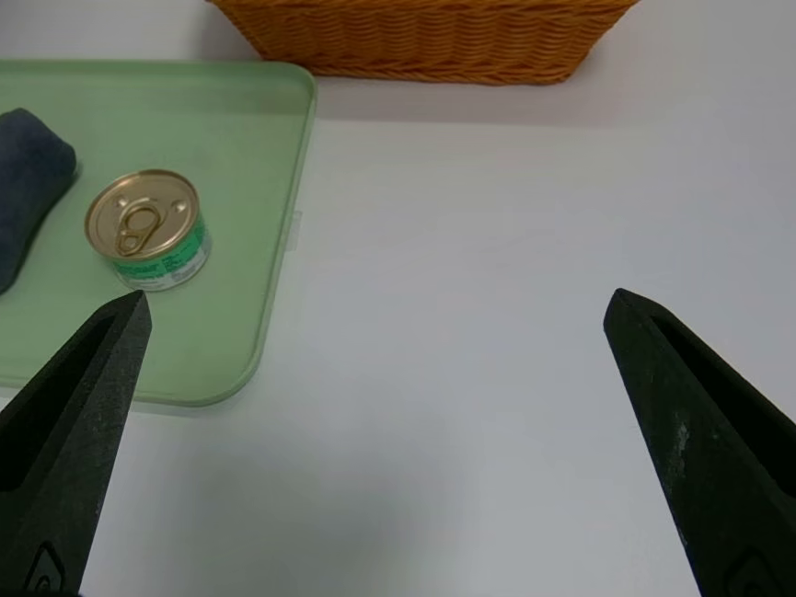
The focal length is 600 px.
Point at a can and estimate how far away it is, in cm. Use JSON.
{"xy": [148, 228], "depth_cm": 32.8}
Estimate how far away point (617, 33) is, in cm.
43.2
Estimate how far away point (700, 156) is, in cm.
36.9
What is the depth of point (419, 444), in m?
0.293
